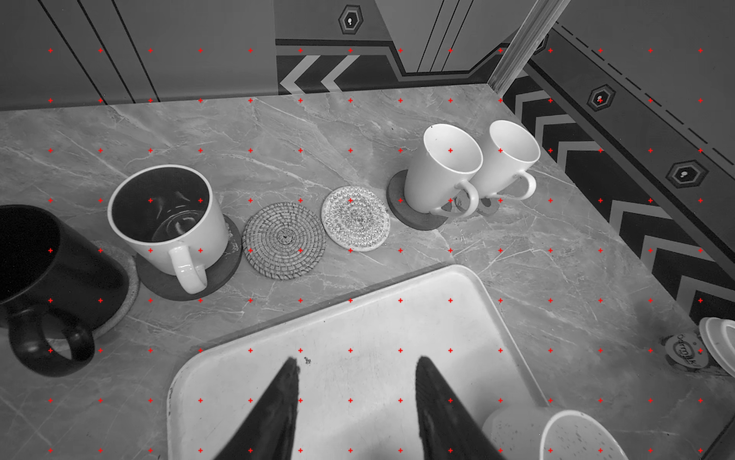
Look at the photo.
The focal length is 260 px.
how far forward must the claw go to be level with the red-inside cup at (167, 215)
About 0.202 metres.

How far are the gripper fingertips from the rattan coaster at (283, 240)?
About 0.270 metres.

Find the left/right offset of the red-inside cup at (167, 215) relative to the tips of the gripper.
0.210 metres to the left.

